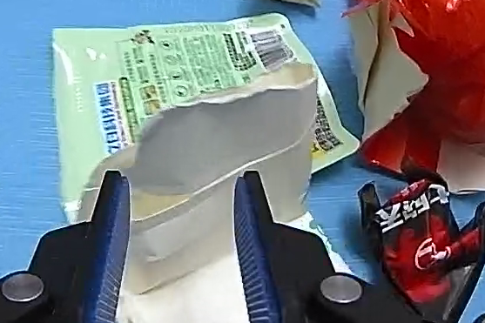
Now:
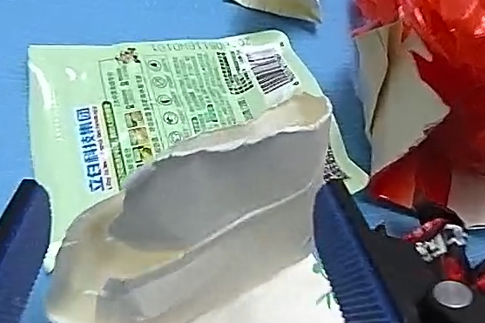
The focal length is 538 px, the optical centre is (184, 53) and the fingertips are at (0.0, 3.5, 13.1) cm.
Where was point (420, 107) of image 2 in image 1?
[402, 77]
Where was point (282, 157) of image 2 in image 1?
[273, 115]
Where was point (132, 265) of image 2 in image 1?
[143, 209]
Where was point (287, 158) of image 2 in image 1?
[278, 116]
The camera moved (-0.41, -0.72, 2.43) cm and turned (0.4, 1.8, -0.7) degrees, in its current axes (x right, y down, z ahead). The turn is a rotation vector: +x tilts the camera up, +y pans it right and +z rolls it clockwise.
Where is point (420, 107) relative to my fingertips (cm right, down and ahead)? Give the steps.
In image 1: (402, 77)
Lens distortion: too large to triangulate
Estimated depth ≈ 17.6 cm
Right of the camera ≈ 8.3 cm
Down from the camera ≈ 1.9 cm
Offset = (right, down, depth) - fingertips = (8.3, 1.9, 17.6) - (0.0, 3.5, 13.1) = (8.3, -1.6, 4.5) cm
Is that point where the fingertips would close? no
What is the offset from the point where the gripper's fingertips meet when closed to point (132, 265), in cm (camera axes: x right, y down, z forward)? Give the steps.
In image 1: (143, 209)
Lens distortion: too large to triangulate
Estimated depth ≈ 13.7 cm
Right of the camera ≈ -1.4 cm
Down from the camera ≈ 5.8 cm
Offset = (right, down, depth) - fingertips = (-1.4, 5.8, 13.7) - (0.0, 3.5, 13.1) = (-1.4, 2.3, 0.6) cm
Is that point where the fingertips would close? no
